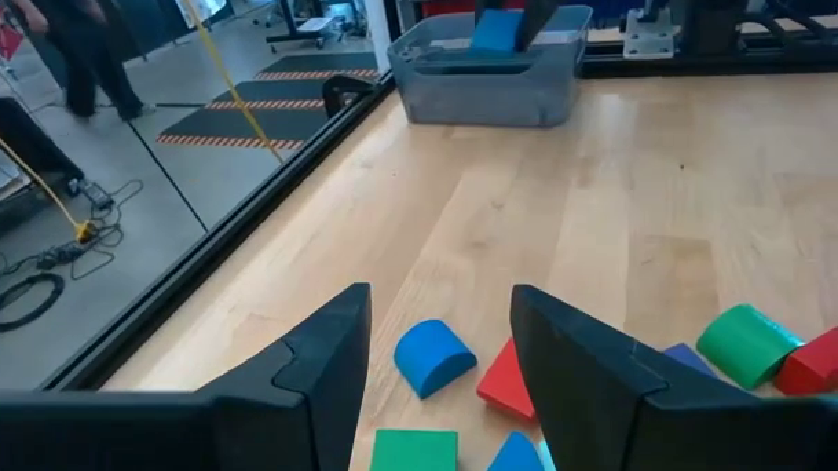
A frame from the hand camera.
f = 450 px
Operator: In which direction, rightward or leftward from the camera, would a sideways sweep of the green cylinder at (747,344) bring it into contact with the green block at (417,453)?
a: rightward
b: leftward
Robot: b
Operator: Swinging the camera left or right would put the green cylinder at (747,344) closer to the centre of view. Which is it?
a: left
b: right
Robot: b
